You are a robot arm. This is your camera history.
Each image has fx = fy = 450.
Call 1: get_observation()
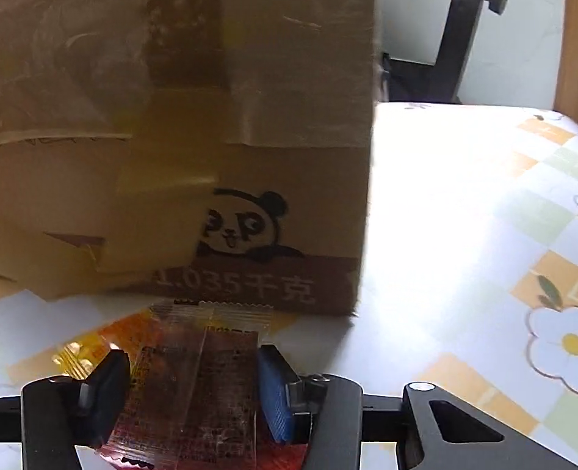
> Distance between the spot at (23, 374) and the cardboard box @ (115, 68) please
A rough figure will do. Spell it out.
fourteen centimetres
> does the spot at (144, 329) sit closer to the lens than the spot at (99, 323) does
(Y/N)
Y
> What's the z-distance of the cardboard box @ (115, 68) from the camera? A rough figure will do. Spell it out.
fifteen centimetres
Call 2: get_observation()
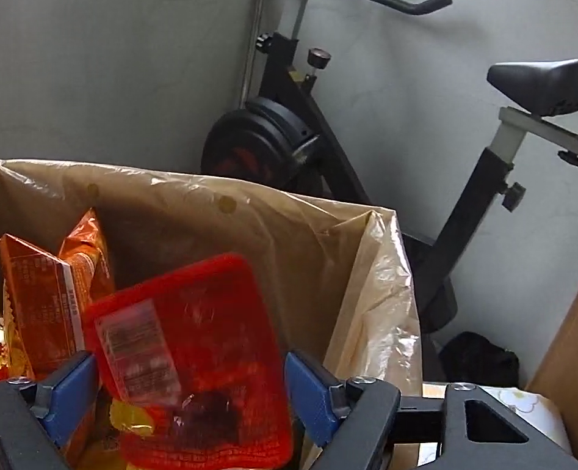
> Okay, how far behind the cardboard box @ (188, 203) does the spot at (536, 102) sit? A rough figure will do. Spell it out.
forty centimetres
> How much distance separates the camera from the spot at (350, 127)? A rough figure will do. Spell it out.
one hundred thirty-four centimetres
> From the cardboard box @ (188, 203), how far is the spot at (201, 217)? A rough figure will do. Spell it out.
one centimetre
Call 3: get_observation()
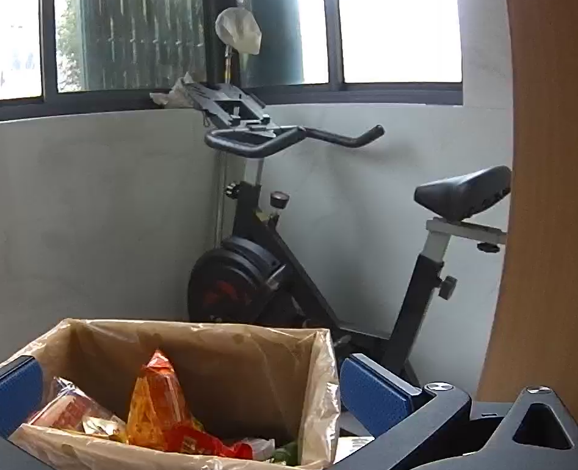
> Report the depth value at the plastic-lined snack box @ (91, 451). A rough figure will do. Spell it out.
twenty-seven centimetres
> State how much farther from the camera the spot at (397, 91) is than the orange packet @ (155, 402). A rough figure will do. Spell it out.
one hundred three centimetres
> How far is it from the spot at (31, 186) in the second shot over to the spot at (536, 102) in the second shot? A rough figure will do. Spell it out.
seventy-two centimetres
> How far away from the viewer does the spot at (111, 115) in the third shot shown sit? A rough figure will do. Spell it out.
one hundred thirty-seven centimetres
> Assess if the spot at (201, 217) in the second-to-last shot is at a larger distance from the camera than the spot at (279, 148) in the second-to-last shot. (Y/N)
N
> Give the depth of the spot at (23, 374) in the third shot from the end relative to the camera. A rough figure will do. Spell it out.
eighteen centimetres
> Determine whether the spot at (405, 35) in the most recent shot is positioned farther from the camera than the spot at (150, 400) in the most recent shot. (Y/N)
Y
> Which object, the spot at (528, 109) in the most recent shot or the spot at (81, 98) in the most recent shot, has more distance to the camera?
the spot at (81, 98) in the most recent shot
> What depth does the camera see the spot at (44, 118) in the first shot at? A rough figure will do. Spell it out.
sixteen centimetres
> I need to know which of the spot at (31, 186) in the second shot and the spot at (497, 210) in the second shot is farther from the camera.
the spot at (497, 210) in the second shot
